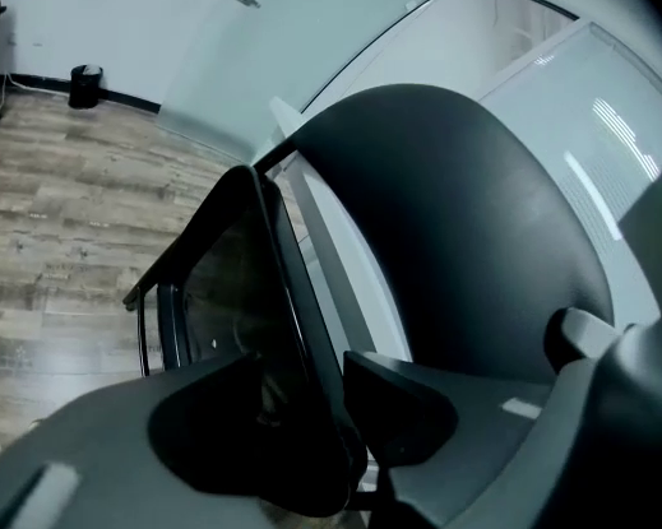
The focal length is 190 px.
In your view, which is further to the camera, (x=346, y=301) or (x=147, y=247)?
(x=147, y=247)

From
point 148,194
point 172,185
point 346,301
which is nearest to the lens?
point 346,301

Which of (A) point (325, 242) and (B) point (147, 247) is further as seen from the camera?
(B) point (147, 247)

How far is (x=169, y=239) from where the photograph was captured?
0.69 metres

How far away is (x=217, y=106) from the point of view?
943 millimetres

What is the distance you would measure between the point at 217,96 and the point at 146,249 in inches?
43.71

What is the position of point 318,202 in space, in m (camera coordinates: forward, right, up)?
(0.231, -0.015, 0.077)

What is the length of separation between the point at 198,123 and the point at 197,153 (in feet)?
0.76

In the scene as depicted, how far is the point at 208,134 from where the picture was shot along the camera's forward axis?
42.67 inches

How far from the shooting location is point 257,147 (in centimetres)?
135.5

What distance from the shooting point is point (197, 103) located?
33.88 inches

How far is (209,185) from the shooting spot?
1033 mm

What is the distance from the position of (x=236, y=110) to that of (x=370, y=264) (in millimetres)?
1533

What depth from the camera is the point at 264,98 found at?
103.5 cm

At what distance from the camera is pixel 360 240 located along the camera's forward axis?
200 millimetres

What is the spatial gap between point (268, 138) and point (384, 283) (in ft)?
5.35

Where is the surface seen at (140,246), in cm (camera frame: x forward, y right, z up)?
(57.7, -79.3, 7.4)

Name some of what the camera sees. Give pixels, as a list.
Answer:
- black bin (86, 86)
- rounded backrest (456, 232)
